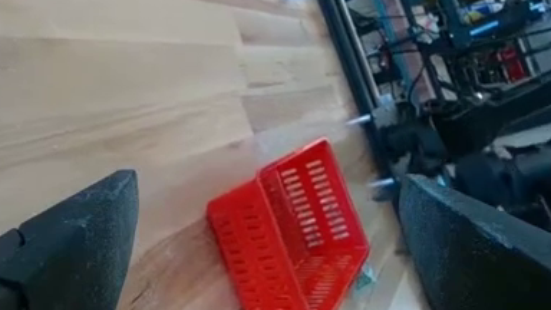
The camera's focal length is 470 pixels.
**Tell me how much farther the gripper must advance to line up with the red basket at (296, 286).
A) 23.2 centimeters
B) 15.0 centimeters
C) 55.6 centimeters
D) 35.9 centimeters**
B) 15.0 centimeters

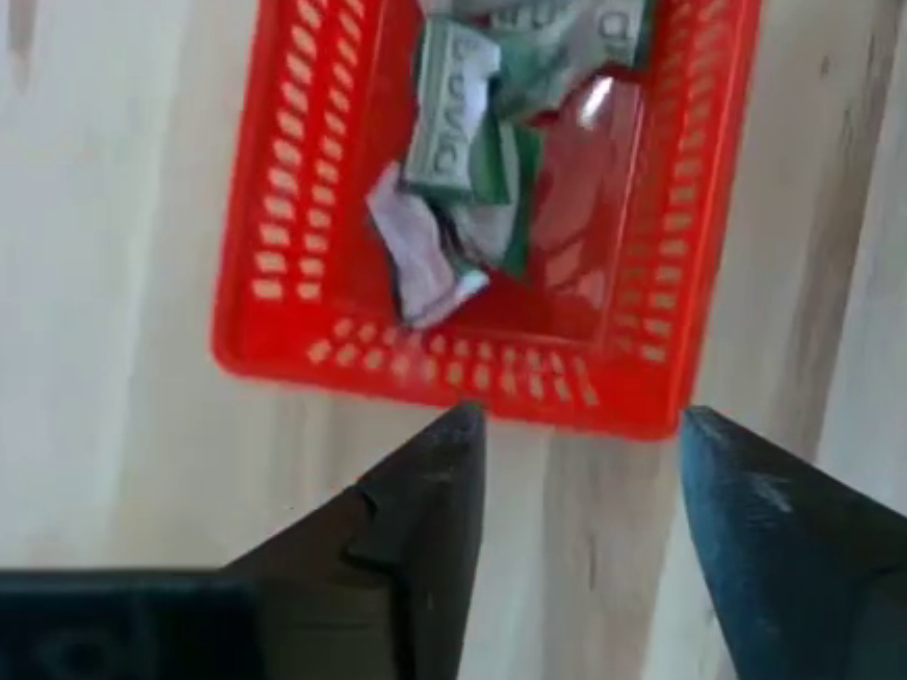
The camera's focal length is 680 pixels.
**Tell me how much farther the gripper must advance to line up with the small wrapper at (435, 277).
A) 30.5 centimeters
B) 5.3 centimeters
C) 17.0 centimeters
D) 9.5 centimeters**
D) 9.5 centimeters

